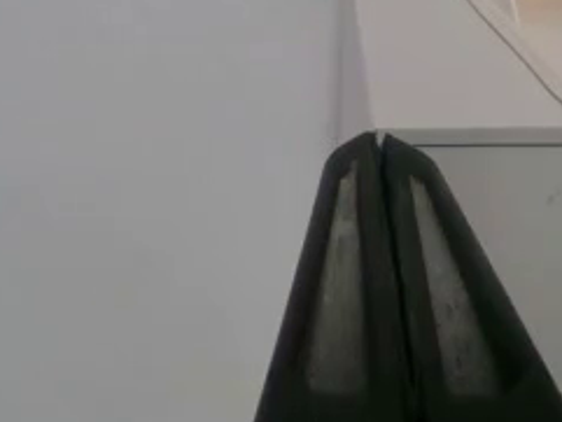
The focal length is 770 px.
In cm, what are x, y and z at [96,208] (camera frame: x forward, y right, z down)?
(60.8, -14.6, -0.2)

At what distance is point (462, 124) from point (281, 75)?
0.859 ft

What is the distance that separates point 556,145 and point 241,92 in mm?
290

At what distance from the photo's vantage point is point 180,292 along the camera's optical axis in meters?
0.666

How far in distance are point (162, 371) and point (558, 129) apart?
525 millimetres

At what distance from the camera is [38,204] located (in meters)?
0.606

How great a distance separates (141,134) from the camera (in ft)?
1.859

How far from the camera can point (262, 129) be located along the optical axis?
56.3 centimetres

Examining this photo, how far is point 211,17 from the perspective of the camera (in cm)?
51.1

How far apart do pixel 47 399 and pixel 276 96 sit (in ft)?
1.335

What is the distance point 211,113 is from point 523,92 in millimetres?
288

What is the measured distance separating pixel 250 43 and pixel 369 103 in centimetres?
23.3

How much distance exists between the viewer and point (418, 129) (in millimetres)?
291

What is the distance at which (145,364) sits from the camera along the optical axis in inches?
28.58

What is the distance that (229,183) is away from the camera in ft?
1.948

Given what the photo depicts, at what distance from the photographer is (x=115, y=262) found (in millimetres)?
643

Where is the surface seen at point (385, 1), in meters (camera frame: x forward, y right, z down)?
(0.388, 0.054, -0.108)

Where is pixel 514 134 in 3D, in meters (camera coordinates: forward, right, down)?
(0.293, 0.091, -0.030)
